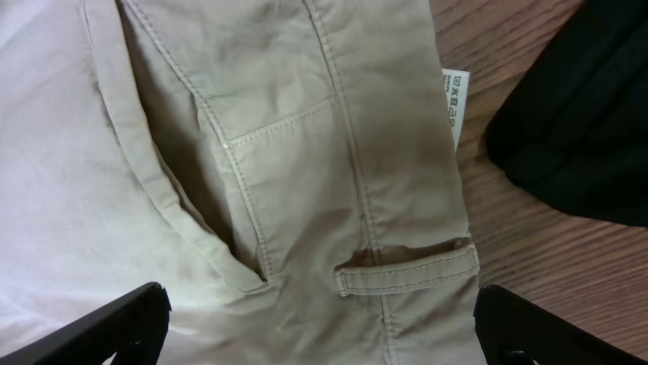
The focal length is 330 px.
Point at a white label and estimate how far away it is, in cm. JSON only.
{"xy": [456, 77], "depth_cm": 15.5}
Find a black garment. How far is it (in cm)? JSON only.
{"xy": [568, 135], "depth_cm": 14.8}
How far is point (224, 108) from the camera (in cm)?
16.7
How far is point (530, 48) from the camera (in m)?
0.148
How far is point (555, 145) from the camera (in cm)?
14.9
